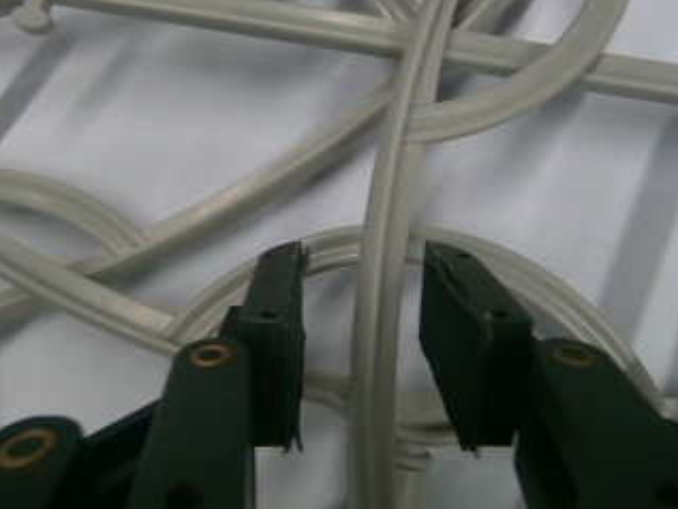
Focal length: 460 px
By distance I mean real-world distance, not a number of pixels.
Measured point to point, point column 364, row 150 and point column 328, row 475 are 9.1 cm apart.
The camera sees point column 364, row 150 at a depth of 13.9 cm.
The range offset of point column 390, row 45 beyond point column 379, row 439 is 3.7 cm.
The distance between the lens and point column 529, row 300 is 10.4 cm.
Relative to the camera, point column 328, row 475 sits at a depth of 11.9 cm.
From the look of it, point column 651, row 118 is 14.1 cm from the camera.
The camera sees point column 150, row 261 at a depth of 12.7 cm.
